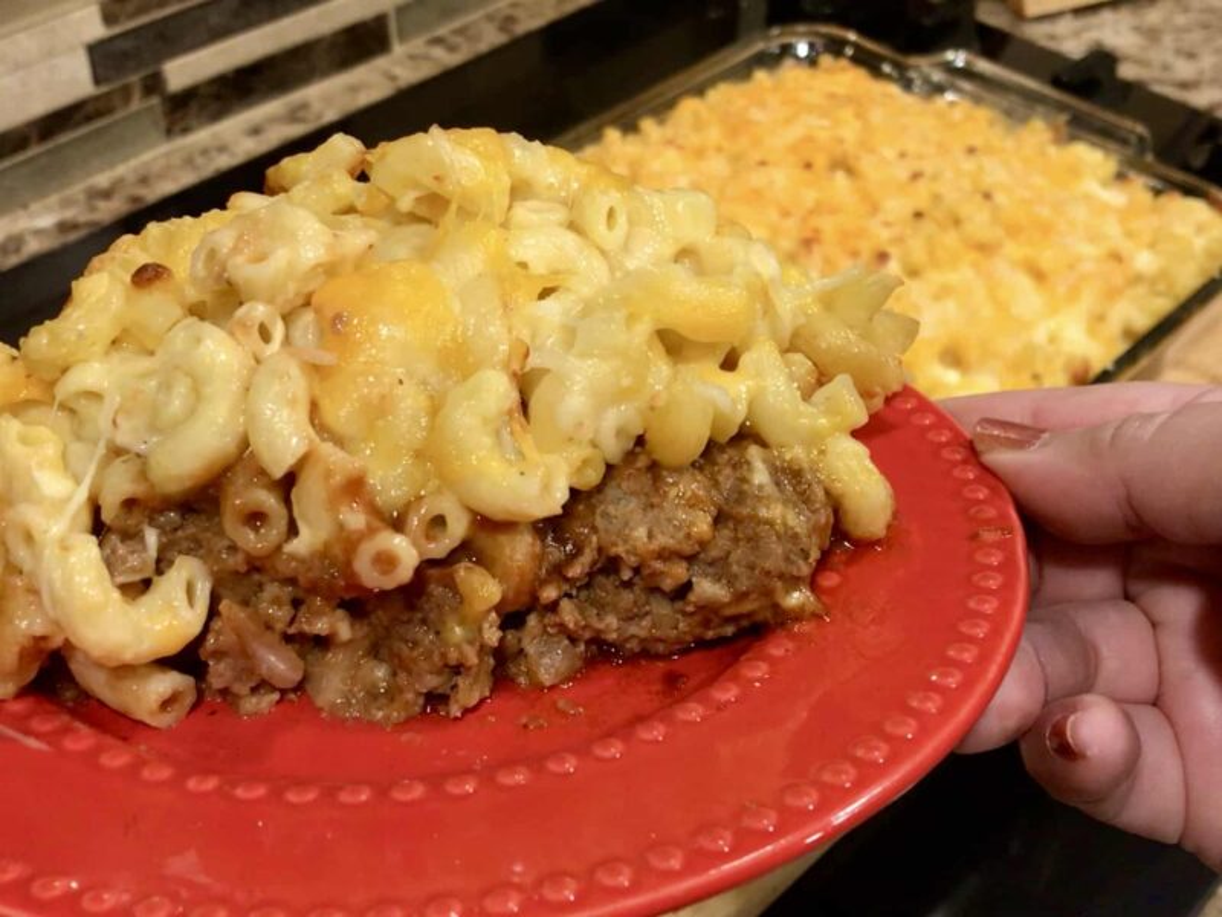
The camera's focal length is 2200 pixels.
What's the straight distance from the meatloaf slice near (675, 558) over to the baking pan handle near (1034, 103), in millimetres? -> 448 millimetres
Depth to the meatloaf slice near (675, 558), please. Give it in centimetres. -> 48 centimetres
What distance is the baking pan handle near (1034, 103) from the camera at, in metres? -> 0.87 metres
